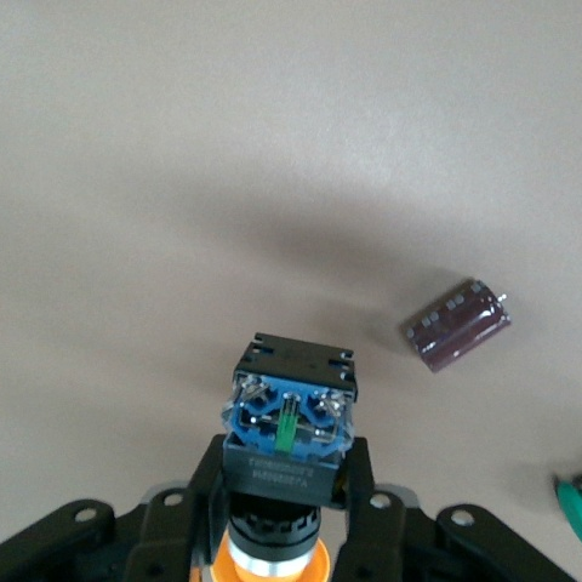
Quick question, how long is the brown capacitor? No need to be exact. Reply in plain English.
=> Judging from the image, the brown capacitor is about 5 centimeters long.
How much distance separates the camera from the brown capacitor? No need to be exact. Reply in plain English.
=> In camera coordinates, the brown capacitor has a depth of 25 centimeters.
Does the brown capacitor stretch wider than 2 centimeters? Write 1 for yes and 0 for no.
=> 1
